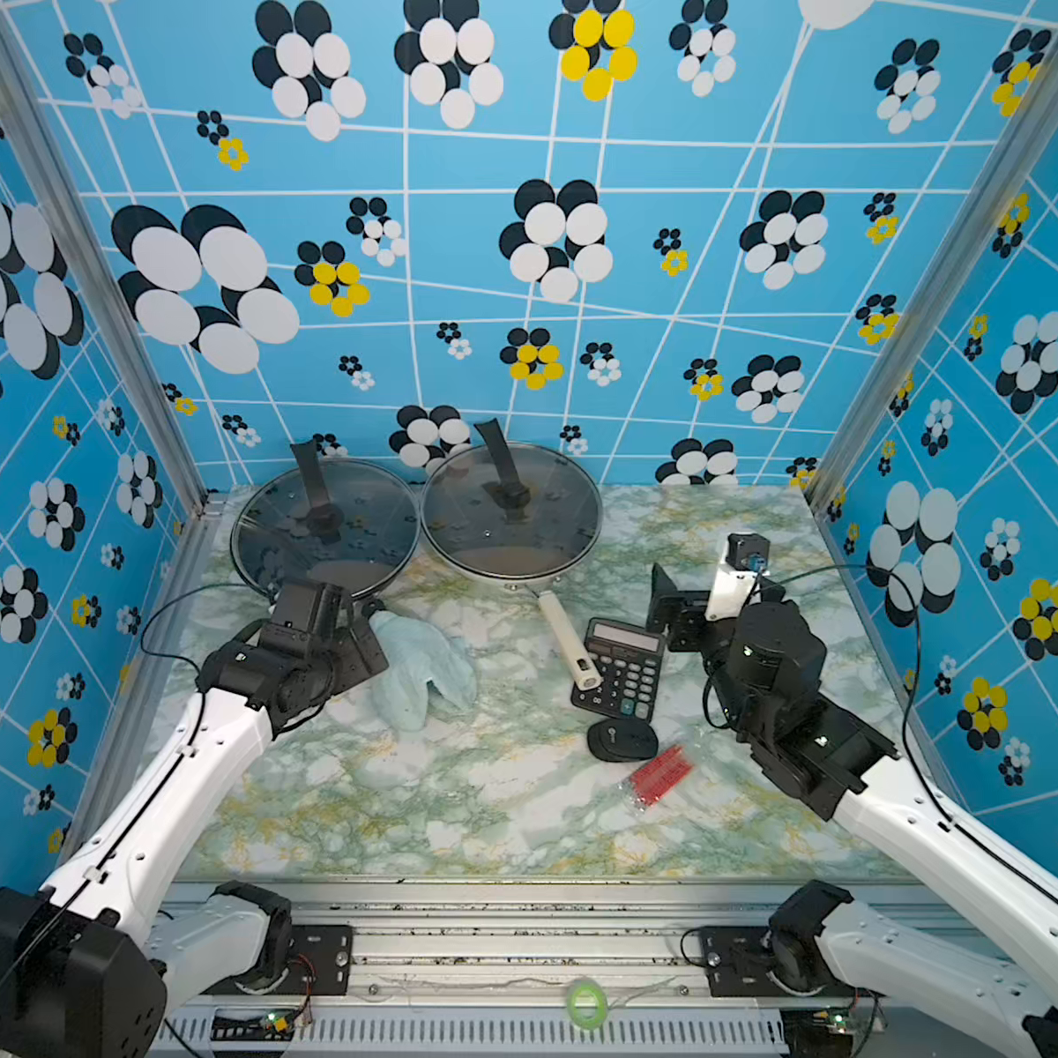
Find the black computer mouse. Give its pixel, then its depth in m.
(607, 741), 0.895 m
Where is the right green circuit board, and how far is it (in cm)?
(812, 1030), 71.3 cm
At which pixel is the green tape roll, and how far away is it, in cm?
(587, 1003), 73.2 cm
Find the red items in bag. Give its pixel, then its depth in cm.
(660, 777), 88.4 cm
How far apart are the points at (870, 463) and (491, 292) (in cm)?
71.3
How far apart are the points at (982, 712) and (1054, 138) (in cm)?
71.0
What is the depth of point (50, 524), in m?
0.858
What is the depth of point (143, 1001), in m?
0.422
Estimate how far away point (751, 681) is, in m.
0.554
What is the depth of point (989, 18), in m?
0.714
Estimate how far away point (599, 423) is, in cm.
114.5
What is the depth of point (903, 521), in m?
1.026
